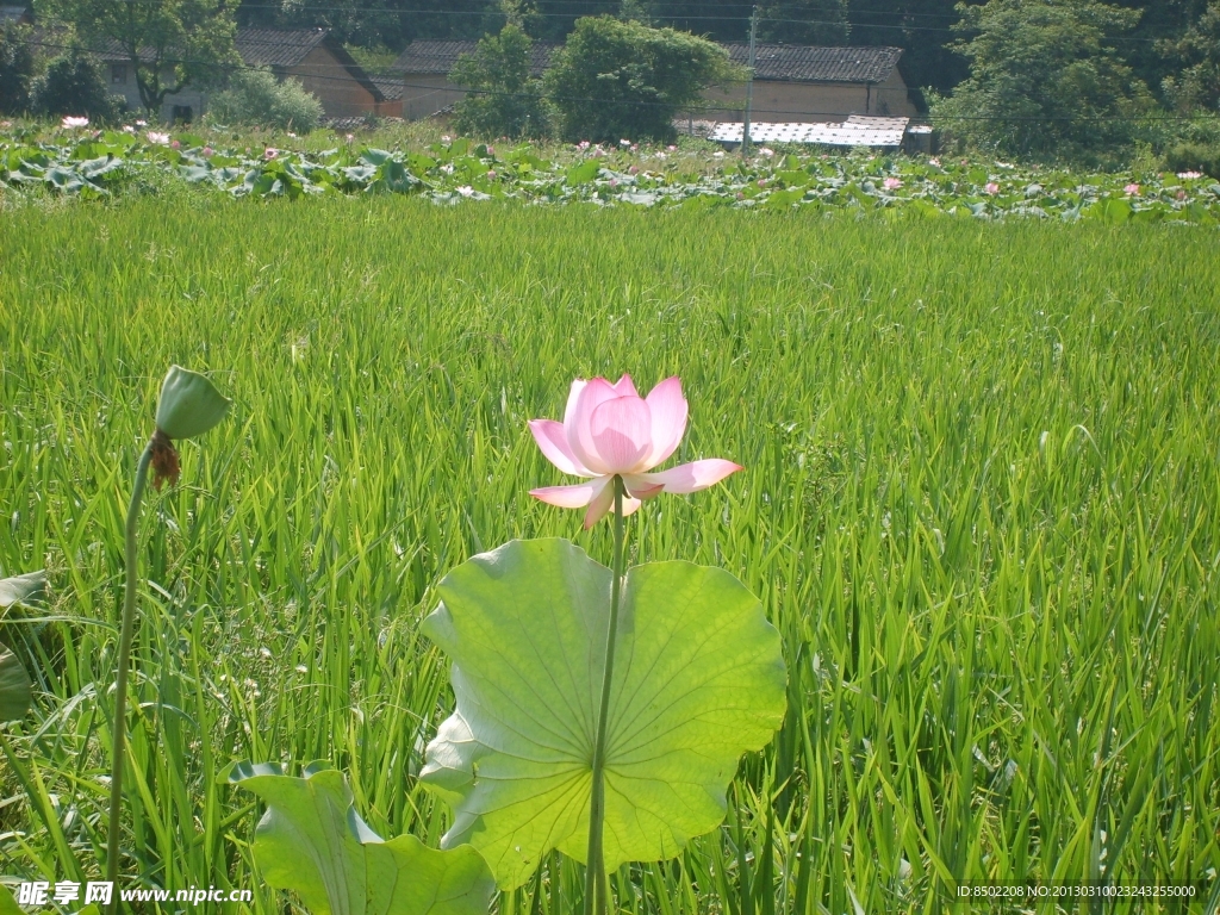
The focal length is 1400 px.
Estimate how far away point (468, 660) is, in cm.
146.5
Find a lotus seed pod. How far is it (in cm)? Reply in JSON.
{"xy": [188, 404], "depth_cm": 142.8}
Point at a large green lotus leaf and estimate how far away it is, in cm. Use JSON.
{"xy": [558, 691], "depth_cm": 146.3}
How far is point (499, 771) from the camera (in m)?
1.461
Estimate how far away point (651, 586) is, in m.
1.463
